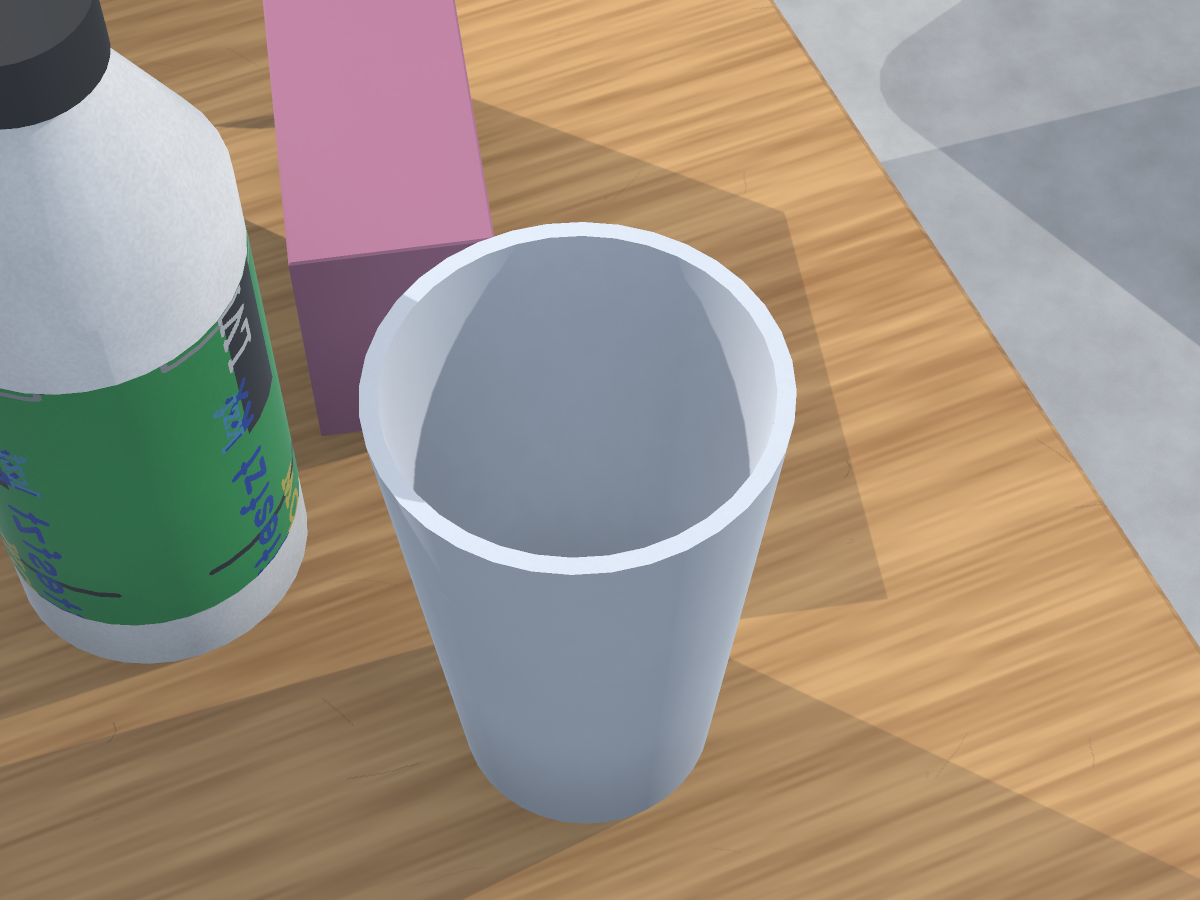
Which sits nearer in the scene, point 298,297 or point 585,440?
point 585,440

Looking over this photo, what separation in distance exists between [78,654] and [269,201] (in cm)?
12.2

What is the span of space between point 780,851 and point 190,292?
0.15 m

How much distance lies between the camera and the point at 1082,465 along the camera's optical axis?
59.81 inches

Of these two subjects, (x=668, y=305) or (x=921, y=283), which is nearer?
(x=668, y=305)

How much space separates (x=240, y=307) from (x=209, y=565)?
0.197 ft

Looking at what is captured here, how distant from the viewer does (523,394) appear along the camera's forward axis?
393 millimetres

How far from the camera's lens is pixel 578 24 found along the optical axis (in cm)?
54.3

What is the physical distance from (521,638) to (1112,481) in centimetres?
121.4

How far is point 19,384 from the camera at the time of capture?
1.204 ft

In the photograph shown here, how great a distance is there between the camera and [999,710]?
43.4 centimetres

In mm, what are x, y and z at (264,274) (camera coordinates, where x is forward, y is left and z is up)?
(499, 75, 39)

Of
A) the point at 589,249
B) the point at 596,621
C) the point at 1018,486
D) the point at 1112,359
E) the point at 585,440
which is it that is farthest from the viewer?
the point at 1112,359

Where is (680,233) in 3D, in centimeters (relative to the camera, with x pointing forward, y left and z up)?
(50.5, -1.8, 4.9)

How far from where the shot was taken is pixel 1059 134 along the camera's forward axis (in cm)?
169.4

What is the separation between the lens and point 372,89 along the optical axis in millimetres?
453

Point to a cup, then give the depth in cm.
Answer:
[573,456], 40.9 cm

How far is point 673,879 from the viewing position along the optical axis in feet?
1.36
